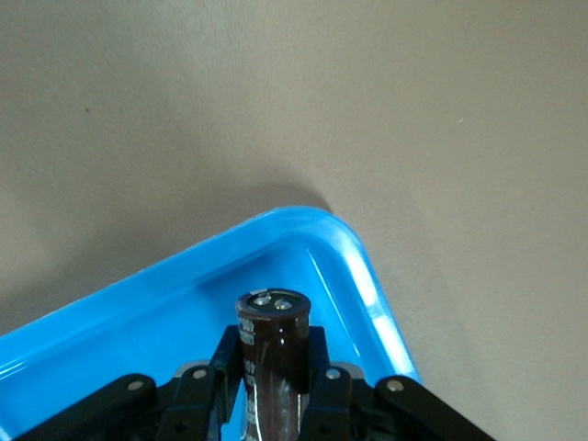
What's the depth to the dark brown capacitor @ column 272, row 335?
0.126 m from the camera.
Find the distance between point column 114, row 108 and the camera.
I'd say 0.174 m.
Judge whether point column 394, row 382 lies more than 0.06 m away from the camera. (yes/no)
Yes
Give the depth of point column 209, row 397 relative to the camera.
It's 0.103 m away.
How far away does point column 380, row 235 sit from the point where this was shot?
Somewhere near 0.199 m.
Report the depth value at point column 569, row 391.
0.230 m or so.
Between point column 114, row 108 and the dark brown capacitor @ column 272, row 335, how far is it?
Estimated: 0.135 m.
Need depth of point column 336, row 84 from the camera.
0.182 m.
